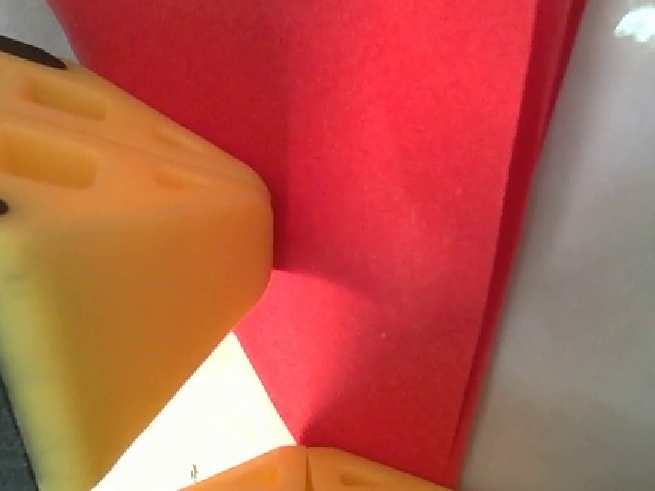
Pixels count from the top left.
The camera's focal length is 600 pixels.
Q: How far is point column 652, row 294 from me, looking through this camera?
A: 5.6 centimeters
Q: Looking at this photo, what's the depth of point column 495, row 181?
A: 6.1 centimeters
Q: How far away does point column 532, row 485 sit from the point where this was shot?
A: 7.0 centimeters
